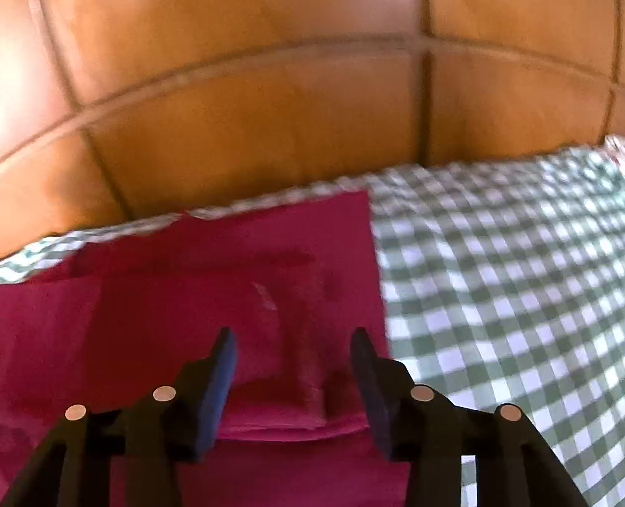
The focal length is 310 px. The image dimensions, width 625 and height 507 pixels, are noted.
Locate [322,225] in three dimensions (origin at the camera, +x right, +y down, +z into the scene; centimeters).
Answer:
(0.7, -2.1, 22.3)

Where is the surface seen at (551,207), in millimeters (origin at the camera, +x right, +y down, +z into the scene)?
(253, -50, 252)

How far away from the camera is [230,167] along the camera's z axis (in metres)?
0.345

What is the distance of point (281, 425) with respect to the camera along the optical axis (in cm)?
13.9

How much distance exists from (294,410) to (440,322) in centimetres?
11.0

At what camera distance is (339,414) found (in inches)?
5.78

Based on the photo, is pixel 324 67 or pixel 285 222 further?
pixel 324 67

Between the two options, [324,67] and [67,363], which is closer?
[67,363]

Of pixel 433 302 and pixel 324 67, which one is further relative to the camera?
pixel 324 67

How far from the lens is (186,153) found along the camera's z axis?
323 mm

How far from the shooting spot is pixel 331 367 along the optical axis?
163 mm

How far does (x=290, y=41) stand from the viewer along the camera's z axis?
25.2cm

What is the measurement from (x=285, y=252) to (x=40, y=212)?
419 millimetres

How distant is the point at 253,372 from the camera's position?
159 mm

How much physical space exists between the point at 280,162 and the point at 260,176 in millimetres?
29

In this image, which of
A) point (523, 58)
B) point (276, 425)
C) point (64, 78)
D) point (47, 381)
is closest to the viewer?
point (276, 425)

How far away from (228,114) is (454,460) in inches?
13.28

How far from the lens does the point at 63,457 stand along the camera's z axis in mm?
44

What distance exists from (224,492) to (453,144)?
0.416 m

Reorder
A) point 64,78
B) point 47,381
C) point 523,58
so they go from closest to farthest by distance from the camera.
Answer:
point 47,381 → point 64,78 → point 523,58

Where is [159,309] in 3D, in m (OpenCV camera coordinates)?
(-0.105, 0.038, 0.192)

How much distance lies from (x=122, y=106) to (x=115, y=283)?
203 mm

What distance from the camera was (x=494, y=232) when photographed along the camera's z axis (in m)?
0.240
